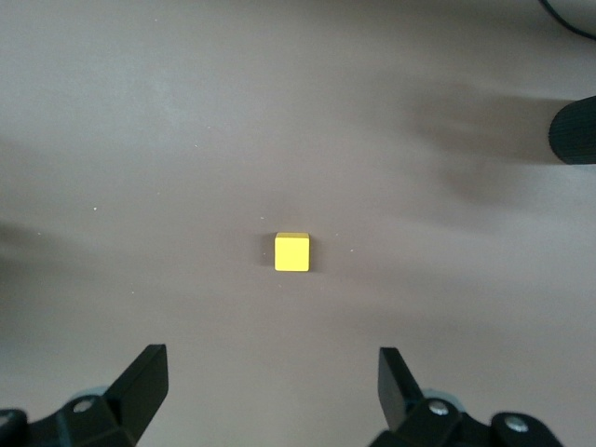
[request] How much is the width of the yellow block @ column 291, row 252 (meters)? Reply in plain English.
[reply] Edge to edge, the yellow block @ column 291, row 252 spans 0.053 meters.
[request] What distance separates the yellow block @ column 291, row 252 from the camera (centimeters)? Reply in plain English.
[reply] The yellow block @ column 291, row 252 appears at a camera distance of 52.6 centimeters.
